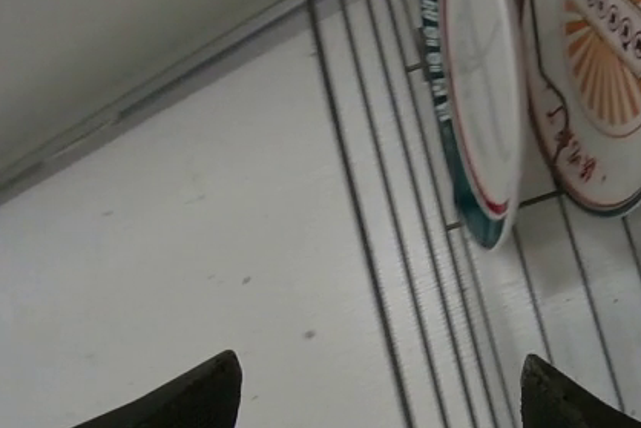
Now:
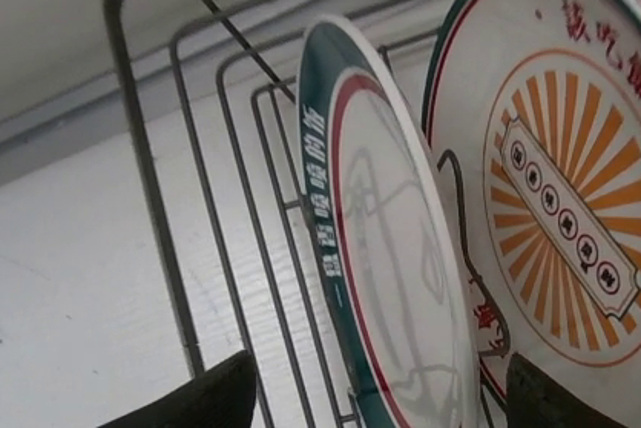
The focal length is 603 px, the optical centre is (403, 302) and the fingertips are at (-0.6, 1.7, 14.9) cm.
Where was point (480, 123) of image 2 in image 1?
out of view
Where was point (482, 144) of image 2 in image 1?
out of view
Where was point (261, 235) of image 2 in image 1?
[394, 102]
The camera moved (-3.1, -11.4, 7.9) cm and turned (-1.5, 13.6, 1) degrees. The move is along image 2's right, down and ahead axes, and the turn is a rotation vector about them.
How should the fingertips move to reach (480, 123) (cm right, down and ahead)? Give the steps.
Match in image 1: out of view, so can't triangulate
Depth ≈ 25.1 cm
Right of the camera = (x − centre x) × depth / focal length = (480 − 403) × 25.1 / 603 = 3.2 cm
Down from the camera = (y − centre y) × depth / focal length = (123 − 302) × 25.1 / 603 = -7.5 cm
Offset = (right, down, depth) − fingertips = (3.2, -7.5, 25.1) − (-0.6, 1.7, 14.9) = (3.8, -9.2, 10.2) cm
Would the fingertips close on that exact spot? no
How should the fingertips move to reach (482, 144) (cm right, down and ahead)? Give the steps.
Match in image 1: out of view, so can't triangulate
Depth ≈ 25.6 cm
Right of the camera = (x − centre x) × depth / focal length = (482 − 403) × 25.6 / 603 = 3.4 cm
Down from the camera = (y − centre y) × depth / focal length = (144 − 302) × 25.6 / 603 = -6.7 cm
Offset = (right, down, depth) − fingertips = (3.4, -6.7, 25.6) − (-0.6, 1.7, 14.9) = (4.0, -8.4, 10.7) cm
Would the fingertips close on that exact spot? no
